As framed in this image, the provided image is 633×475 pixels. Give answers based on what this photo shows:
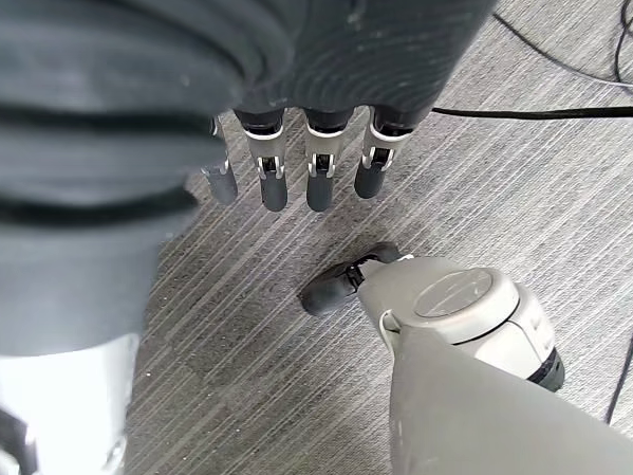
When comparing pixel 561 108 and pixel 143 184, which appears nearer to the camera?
pixel 143 184

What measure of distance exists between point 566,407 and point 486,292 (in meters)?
0.095

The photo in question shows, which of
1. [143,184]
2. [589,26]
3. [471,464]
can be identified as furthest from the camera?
[589,26]

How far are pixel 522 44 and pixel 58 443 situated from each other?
27.12 inches

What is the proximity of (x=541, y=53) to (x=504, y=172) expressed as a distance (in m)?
0.184

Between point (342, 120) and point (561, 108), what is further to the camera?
point (561, 108)

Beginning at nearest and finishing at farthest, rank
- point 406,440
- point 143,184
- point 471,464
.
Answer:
point 143,184 → point 471,464 → point 406,440

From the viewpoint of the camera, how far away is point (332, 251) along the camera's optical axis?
563 mm

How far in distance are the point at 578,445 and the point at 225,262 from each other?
1.686ft

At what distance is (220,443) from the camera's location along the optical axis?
585 mm

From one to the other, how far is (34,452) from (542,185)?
64.9 centimetres

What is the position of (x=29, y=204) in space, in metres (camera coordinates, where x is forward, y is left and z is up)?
(0.043, 0.039, 0.004)

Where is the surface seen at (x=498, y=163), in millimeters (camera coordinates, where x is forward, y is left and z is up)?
(551, -285, 115)

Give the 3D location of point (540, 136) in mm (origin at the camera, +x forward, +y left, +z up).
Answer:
(546, -345, 154)

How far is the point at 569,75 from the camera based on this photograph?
0.539 metres

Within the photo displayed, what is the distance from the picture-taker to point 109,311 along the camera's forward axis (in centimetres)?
6.0

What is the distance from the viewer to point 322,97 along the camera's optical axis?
93 millimetres

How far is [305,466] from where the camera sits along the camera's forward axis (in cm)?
58.1

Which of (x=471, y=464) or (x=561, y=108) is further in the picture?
(x=561, y=108)

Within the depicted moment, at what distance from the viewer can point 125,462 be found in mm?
594

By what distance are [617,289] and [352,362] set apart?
17.06 inches

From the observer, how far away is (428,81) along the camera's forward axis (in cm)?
9.6

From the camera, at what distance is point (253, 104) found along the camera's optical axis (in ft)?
0.293
